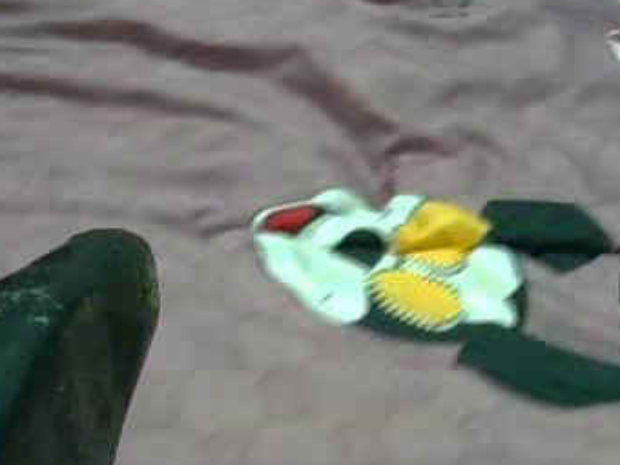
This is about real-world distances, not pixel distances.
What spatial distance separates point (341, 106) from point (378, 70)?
3.6 centimetres

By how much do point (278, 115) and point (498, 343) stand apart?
6.27 inches

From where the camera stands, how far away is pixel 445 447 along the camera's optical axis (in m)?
0.190

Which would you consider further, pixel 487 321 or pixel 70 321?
pixel 487 321

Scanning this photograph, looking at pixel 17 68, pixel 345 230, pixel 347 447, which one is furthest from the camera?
pixel 17 68

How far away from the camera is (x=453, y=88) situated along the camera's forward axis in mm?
379

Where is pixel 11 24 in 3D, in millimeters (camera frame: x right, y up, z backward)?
(-147, 103, -376)

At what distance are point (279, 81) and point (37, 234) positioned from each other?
15.9 centimetres

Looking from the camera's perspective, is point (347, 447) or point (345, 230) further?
point (345, 230)

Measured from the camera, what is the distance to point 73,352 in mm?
75

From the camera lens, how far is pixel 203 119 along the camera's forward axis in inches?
13.23

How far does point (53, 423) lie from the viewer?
7.0 cm

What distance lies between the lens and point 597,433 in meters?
0.203

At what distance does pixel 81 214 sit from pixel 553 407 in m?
0.168

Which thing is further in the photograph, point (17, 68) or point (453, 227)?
point (17, 68)

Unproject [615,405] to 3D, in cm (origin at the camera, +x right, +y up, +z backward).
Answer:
(9.0, -5.1, -21.5)

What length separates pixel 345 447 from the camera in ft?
0.607

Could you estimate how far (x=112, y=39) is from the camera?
1.236 feet

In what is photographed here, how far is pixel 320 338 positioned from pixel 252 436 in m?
0.051

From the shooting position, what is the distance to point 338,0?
18.21 inches

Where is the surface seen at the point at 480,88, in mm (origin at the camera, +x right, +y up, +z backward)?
(90, 75, -387)

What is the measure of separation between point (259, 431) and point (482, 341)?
0.279 ft

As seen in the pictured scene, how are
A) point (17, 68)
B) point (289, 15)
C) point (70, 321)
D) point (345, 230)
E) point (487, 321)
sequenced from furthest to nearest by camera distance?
point (289, 15) → point (17, 68) → point (345, 230) → point (487, 321) → point (70, 321)
